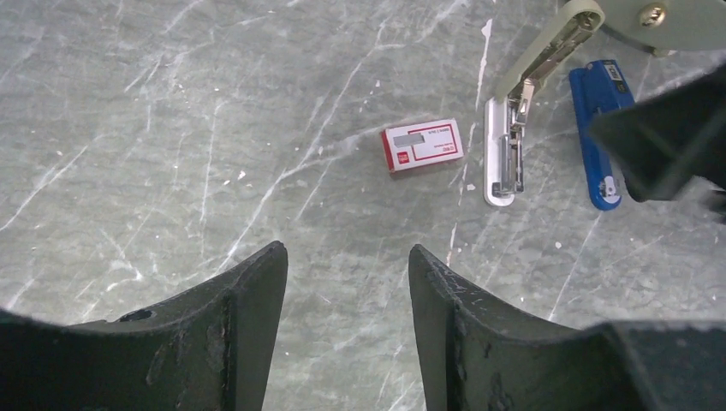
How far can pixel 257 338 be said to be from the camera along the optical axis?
0.106 metres

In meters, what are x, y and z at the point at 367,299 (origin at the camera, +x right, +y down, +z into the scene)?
(0.005, 0.077, 0.313)

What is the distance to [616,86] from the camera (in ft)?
1.167

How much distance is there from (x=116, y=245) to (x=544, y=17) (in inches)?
18.02

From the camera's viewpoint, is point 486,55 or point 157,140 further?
point 486,55

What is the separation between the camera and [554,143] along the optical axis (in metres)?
0.380

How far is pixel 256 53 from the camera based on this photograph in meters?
0.307

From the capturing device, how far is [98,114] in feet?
0.891

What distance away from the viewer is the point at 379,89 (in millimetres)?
334

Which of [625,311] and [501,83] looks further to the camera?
[625,311]

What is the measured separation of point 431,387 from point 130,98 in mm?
294

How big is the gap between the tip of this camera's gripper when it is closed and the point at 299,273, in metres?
0.161

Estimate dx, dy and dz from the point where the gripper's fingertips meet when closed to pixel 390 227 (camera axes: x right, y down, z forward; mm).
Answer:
(31, 0, 175)

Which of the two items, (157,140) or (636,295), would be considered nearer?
(157,140)

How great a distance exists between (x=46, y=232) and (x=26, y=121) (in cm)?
8.1

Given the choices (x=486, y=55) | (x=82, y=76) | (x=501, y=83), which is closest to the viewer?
(x=82, y=76)

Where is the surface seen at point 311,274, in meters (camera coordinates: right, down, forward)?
(-0.042, 0.054, 0.302)

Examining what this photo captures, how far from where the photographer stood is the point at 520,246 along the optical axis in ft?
1.174

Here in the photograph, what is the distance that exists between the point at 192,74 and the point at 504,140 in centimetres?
27.3

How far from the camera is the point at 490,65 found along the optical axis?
1.207 ft

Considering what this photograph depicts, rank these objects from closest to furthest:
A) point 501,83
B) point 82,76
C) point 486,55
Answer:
point 82,76 < point 501,83 < point 486,55

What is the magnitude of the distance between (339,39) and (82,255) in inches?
10.44

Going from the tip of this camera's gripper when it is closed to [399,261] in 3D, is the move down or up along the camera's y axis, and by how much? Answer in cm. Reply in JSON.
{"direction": "down", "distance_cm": 3.0}

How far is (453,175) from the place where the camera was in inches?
13.60

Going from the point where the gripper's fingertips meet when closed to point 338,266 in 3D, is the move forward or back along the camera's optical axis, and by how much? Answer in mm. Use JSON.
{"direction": "forward", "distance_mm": 160}

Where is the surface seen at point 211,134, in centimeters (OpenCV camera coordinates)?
(-12.0, -5.8, 29.1)

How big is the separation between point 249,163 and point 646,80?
0.454 m
